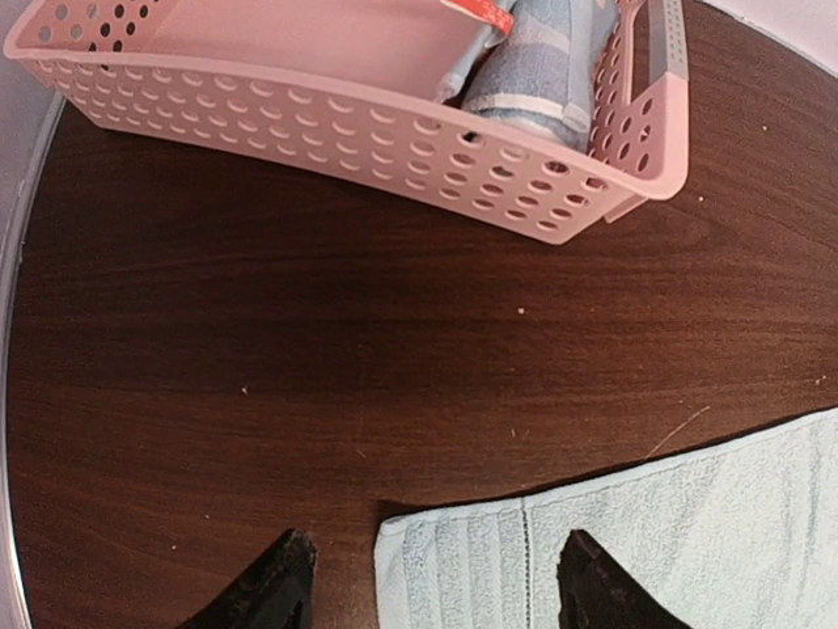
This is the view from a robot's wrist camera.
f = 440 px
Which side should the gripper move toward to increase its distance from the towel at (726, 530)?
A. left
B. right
A
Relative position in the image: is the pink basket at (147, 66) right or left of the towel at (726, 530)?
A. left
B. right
A
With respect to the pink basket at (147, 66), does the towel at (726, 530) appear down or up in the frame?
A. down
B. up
A
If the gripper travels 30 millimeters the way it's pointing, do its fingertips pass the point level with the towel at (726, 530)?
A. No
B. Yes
A
